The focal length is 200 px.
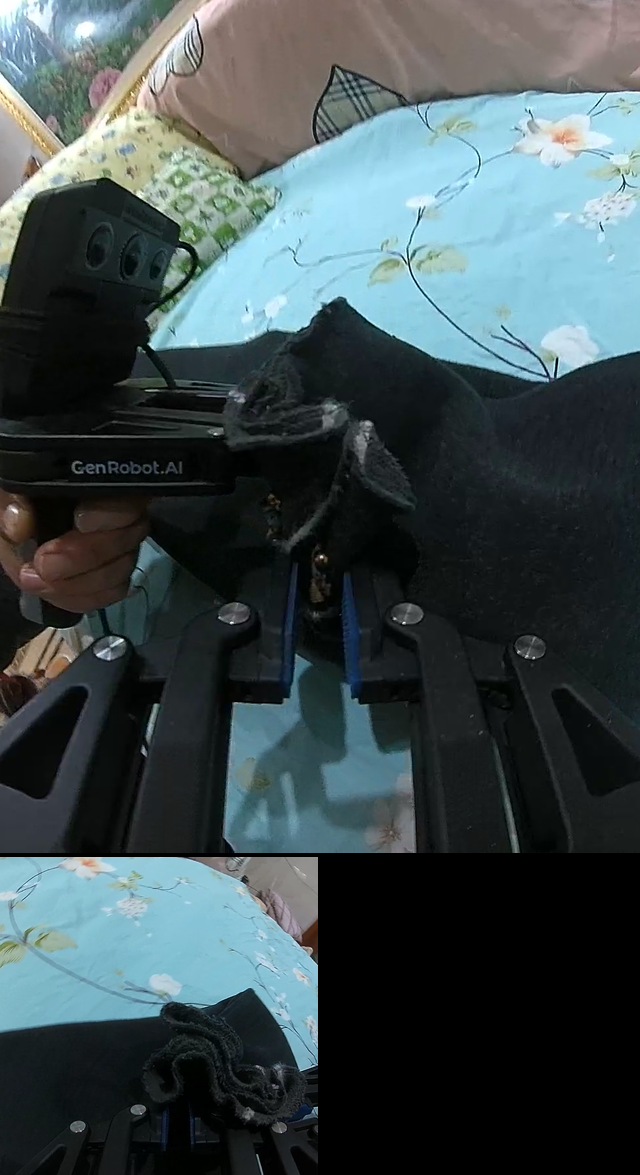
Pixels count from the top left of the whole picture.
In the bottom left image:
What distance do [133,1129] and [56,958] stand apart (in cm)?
15.3

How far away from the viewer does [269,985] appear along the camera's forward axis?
27.4cm

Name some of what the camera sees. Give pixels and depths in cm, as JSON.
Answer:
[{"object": "black pants", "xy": [33, 1078], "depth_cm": 9.1}, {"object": "light blue flowered bedsheet", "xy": [87, 933], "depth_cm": 19.0}]

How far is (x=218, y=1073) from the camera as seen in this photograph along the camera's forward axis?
0.247 ft

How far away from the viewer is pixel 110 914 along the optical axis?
0.738 ft

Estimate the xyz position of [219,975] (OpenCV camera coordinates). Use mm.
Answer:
(76, -52, 237)

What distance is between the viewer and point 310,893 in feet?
3.653

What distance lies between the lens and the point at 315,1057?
0.738ft

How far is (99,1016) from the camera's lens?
0.152 m

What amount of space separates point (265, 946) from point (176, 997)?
0.307m

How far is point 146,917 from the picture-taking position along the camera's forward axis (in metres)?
0.248

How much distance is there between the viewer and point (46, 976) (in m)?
0.143

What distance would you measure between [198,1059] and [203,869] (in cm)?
64.9

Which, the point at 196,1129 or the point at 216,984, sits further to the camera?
the point at 216,984

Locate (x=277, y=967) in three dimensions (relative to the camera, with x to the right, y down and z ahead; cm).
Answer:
(23.2, -9.9, 33.4)

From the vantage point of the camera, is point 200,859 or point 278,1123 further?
point 200,859

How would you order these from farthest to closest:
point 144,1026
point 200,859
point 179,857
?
point 200,859 > point 179,857 > point 144,1026

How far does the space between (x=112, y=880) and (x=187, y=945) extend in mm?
181
